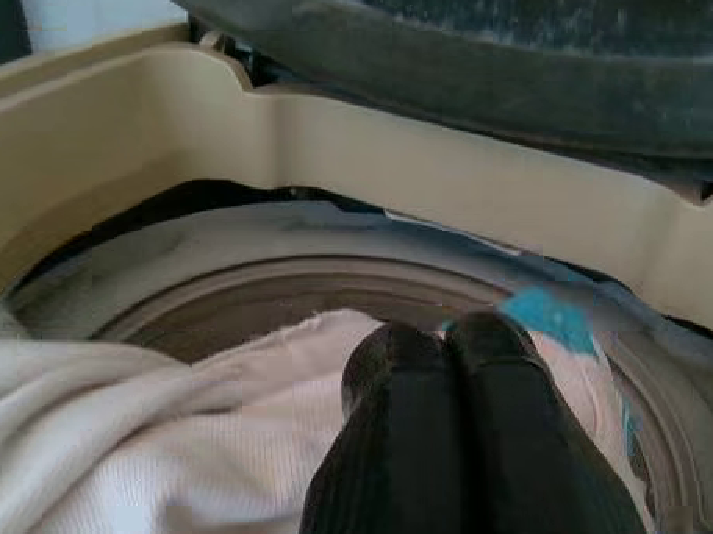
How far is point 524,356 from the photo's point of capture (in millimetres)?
76

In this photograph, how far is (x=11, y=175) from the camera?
33.6cm

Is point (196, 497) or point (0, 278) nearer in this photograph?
point (196, 497)

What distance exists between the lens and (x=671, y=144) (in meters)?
0.329

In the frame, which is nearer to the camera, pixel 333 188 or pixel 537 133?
pixel 537 133

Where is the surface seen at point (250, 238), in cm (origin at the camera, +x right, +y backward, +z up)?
(-7.2, -44.1, 2.0)

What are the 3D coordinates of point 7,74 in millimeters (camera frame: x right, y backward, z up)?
(-184, -348, 101)

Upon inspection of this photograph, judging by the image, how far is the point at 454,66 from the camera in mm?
365

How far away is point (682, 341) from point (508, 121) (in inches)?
6.85

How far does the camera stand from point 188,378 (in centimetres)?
11.7

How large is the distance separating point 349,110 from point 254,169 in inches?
3.18

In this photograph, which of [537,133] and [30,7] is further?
[30,7]

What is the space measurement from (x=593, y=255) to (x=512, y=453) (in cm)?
34.7

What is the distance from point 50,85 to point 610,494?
379mm

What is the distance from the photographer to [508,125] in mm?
360

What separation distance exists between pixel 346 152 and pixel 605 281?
0.191 m

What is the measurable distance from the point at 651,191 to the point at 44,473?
0.339 meters

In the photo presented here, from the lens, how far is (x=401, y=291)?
0.438m

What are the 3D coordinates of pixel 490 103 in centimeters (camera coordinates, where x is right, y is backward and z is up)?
(7.6, -36.1, 9.3)

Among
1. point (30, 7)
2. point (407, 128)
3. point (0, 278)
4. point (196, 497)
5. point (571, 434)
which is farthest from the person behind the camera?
point (30, 7)

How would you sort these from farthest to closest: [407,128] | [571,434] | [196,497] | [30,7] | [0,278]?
[30,7] > [407,128] > [0,278] > [196,497] > [571,434]

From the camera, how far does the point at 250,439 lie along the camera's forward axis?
10.2 centimetres

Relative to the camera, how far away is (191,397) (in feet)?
0.370
